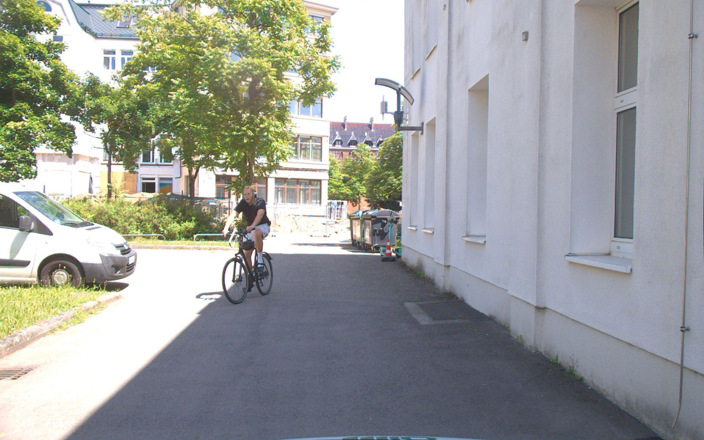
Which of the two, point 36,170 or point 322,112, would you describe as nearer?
point 36,170

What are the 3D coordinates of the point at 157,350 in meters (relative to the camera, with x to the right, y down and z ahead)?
(-2.21, 1.41, 6.53)

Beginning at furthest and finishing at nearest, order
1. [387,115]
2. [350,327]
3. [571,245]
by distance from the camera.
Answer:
[387,115]
[350,327]
[571,245]

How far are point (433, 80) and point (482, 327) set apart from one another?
6.49 m

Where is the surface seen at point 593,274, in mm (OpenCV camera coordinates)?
(2063, 488, 5190)

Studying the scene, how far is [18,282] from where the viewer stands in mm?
9947

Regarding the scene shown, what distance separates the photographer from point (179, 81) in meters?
25.9

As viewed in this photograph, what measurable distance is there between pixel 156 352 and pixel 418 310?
157 inches

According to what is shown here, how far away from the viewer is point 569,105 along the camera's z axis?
571 cm

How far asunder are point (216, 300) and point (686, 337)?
24.2 ft

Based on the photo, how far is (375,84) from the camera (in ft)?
45.3

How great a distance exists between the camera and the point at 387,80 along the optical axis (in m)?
13.4

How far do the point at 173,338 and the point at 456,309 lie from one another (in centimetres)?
409

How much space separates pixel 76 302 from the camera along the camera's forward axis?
28.0 ft

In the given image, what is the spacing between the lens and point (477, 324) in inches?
298

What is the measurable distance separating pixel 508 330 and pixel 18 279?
26.4ft

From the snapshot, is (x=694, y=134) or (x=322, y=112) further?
(x=322, y=112)

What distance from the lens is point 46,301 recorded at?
8409 mm

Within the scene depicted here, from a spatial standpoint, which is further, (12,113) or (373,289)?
(12,113)

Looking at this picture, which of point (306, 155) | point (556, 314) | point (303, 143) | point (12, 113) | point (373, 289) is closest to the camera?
point (556, 314)

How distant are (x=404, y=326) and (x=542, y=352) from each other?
2015 millimetres

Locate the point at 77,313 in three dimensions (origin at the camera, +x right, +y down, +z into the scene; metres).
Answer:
(-3.82, 1.26, 8.07)

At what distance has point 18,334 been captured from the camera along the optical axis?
22.4 feet
